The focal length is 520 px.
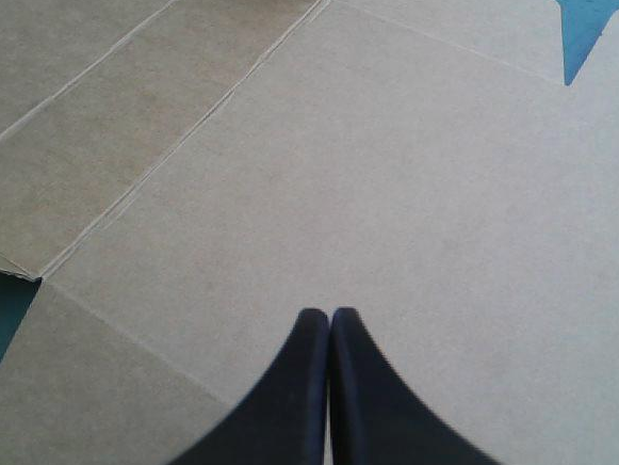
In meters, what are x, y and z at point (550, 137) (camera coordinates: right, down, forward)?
(0.148, -0.059, 0.321)

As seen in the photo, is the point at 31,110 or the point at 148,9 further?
the point at 148,9

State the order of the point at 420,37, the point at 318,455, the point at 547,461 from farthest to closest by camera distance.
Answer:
1. the point at 420,37
2. the point at 547,461
3. the point at 318,455

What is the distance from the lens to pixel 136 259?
0.28 meters

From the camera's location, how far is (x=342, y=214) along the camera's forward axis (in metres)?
0.29

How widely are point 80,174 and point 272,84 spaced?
0.425 ft

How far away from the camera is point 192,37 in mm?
368

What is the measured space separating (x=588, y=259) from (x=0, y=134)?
0.34m

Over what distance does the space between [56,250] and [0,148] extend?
8.6cm

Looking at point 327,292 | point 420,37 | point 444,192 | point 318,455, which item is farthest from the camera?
point 420,37

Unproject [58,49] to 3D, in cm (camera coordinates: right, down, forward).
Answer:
(-17.2, -12.6, 36.3)

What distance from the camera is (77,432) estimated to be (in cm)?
23.3

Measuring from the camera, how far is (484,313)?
0.26 m

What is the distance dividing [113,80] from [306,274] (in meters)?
0.19

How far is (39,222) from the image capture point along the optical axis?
289 mm

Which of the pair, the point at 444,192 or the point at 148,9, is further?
the point at 148,9

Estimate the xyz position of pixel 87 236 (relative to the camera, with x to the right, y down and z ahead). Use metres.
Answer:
(-0.117, 0.002, 0.284)

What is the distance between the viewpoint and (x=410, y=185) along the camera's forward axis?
300mm

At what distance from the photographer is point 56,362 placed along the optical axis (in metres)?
0.25

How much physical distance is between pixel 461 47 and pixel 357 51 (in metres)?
0.07

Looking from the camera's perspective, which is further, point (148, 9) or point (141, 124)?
point (148, 9)

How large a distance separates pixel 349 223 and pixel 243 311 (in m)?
0.07

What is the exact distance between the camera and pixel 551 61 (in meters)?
0.36
